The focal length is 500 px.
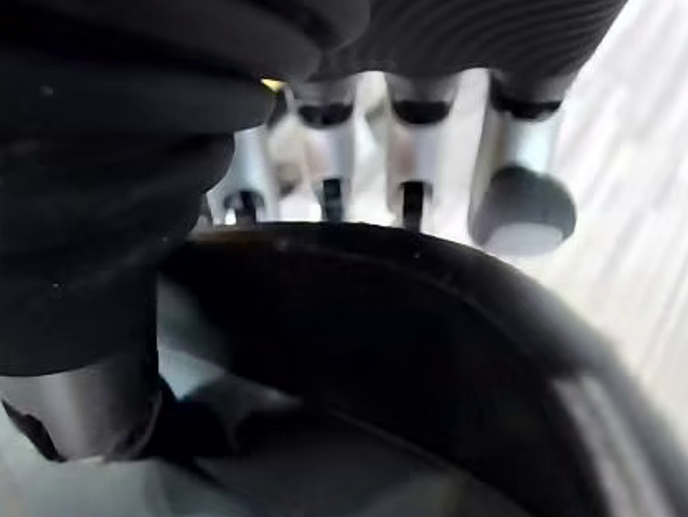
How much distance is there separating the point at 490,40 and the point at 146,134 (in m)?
0.047

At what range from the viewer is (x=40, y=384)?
0.061 metres

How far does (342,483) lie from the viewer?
0.278 ft

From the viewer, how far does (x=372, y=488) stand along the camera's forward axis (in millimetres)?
83

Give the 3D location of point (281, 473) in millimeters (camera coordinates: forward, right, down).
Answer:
(88, -11, 38)

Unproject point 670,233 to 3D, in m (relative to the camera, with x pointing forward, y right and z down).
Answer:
(0.744, 0.487, -0.036)

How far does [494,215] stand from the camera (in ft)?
0.310

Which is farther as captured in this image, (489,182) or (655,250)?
(655,250)

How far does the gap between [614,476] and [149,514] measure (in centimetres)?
7.7

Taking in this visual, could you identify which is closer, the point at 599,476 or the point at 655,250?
the point at 599,476

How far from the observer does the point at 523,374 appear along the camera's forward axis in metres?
0.079

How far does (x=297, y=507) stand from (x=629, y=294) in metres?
0.745

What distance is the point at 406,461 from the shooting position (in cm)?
8.6

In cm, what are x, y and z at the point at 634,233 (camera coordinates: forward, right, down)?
(78.1, 45.4, -3.7)

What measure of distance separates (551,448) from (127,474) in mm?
78

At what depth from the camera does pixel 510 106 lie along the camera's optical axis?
0.290 ft

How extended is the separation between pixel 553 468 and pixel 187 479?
2.51 inches

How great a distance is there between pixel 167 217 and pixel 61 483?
0.078 m

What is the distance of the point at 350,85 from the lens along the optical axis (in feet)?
0.338

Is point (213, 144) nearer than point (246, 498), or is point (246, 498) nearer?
point (213, 144)

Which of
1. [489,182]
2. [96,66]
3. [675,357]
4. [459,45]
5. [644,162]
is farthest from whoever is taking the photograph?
[644,162]

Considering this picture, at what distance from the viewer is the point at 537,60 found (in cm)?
7.4

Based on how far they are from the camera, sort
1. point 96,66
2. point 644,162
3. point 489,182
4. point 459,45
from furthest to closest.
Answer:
1. point 644,162
2. point 489,182
3. point 459,45
4. point 96,66
